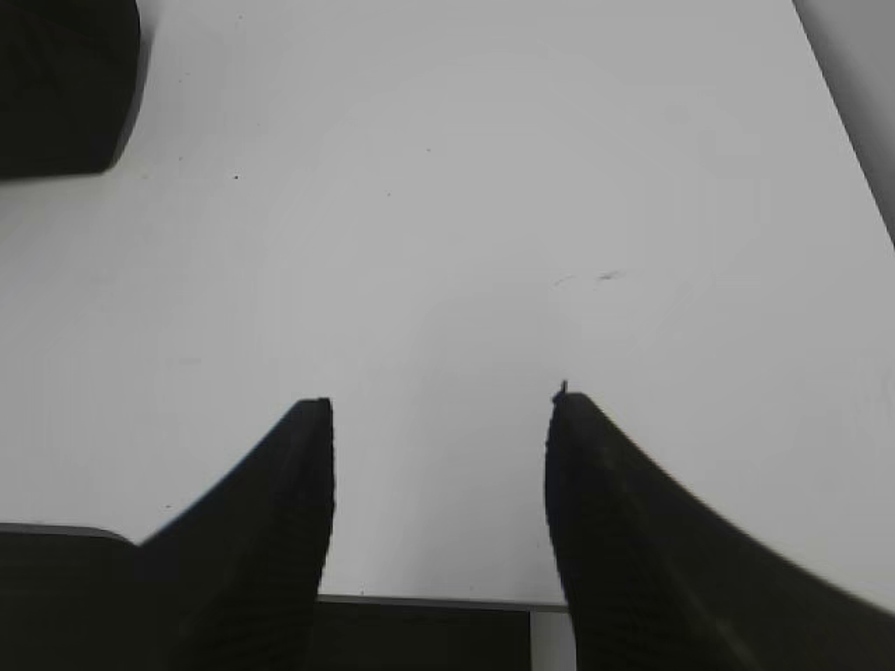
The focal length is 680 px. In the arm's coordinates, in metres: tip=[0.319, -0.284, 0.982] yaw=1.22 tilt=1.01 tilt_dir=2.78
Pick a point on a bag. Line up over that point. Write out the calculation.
Bag: pixel (63, 84)
Spot straight below the gripper: (431, 642)
Error right in the picture ≈ -0.220 m
Error up in the picture ≈ 0.302 m
Picture right, in the arm's axes = (cos(yaw), sin(yaw)) = (cos(1.22), sin(1.22)) = (0.344, 0.939)
Picture up, in the arm's axes = (-sin(yaw), cos(yaw)) = (-0.939, 0.344)
Move = error right × picture right + error up × picture up = -0.220 × (0.344, 0.939) + 0.302 × (-0.939, 0.344) = (-0.359, -0.103) m
New position = tip + move = (0.319, -0.284) + (-0.359, -0.103) = (-0.040, -0.387) m
Distance to move = √((-0.359)² + (-0.103)²) = 0.373 m
Lined up already (within 0.02 m)? 0.373 ≥ 0.02, so no
